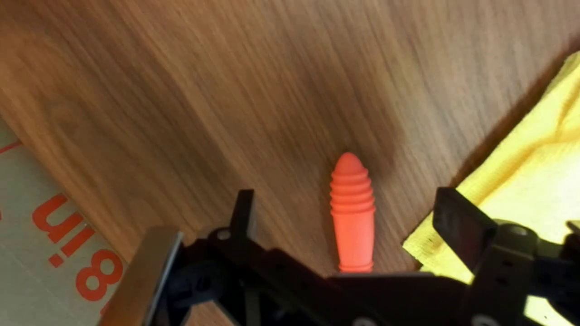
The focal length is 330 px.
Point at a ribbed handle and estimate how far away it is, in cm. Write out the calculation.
Location: (352, 226)
Edge pixels: (330, 212), (374, 212)
Span in the image = 374 − 330 = 44 px
True span ≈ 2.4 cm
Distance = focal length × true span ÷ span in the image = 330 × 2.4 ÷ 44 = 18.0 cm
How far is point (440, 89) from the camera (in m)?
0.171
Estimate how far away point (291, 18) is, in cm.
16.3
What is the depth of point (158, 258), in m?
0.098
